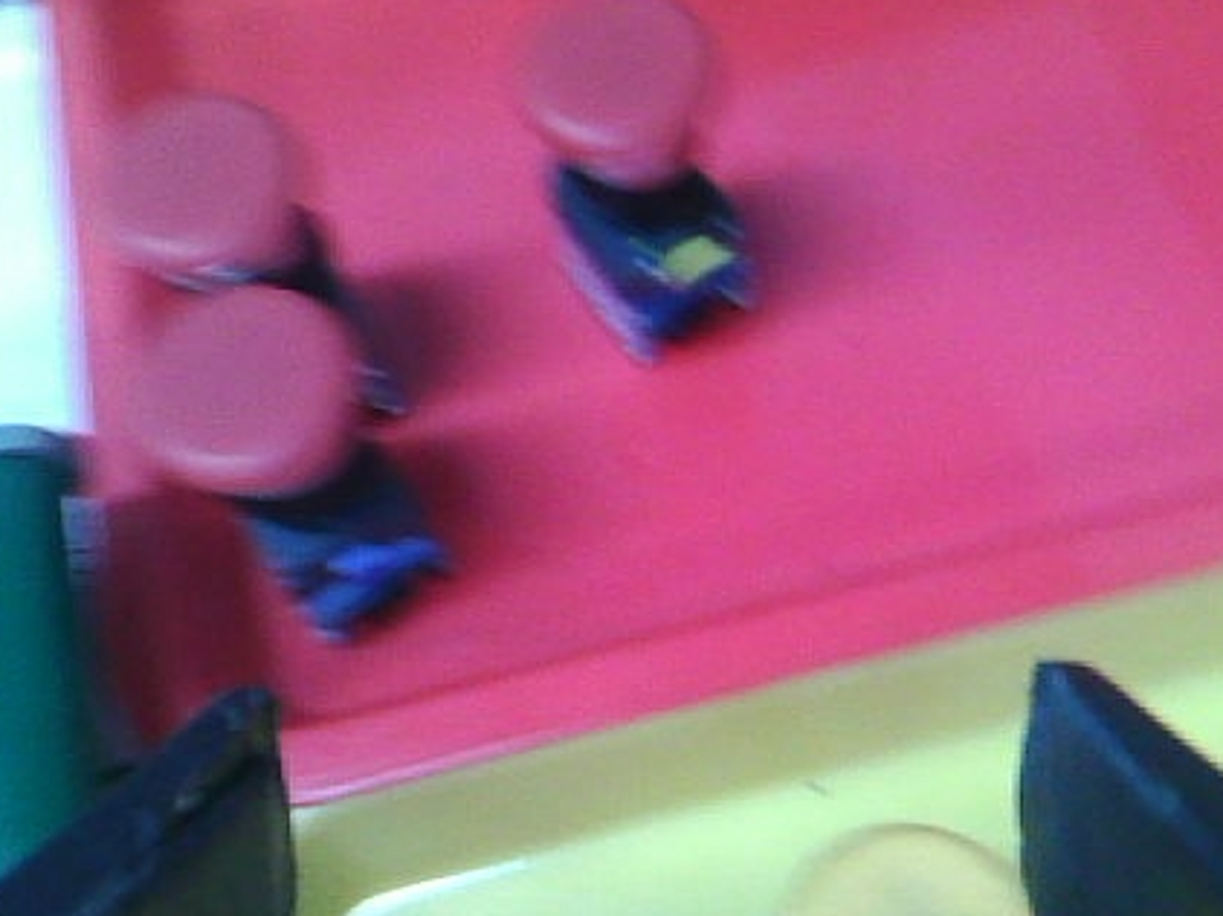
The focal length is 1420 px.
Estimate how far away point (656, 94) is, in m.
0.26
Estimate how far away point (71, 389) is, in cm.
33.0
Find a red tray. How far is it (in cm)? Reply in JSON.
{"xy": [1146, 140], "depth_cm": 34.1}
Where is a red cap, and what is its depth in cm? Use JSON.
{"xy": [250, 372], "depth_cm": 23.6}
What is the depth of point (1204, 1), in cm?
35.9
